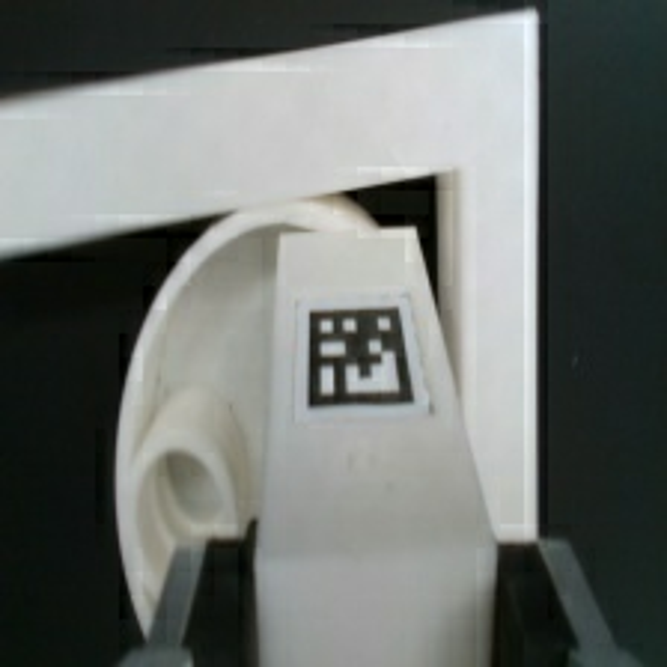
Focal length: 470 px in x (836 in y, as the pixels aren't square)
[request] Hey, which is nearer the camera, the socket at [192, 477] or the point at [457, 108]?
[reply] point at [457, 108]
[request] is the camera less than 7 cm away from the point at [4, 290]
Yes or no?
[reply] no
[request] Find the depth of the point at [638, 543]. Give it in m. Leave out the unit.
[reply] 0.179
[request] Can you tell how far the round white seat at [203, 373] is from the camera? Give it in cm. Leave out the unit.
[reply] 15.6
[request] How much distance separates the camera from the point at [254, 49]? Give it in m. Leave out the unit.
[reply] 0.145
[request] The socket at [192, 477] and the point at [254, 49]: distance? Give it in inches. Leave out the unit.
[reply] 3.2
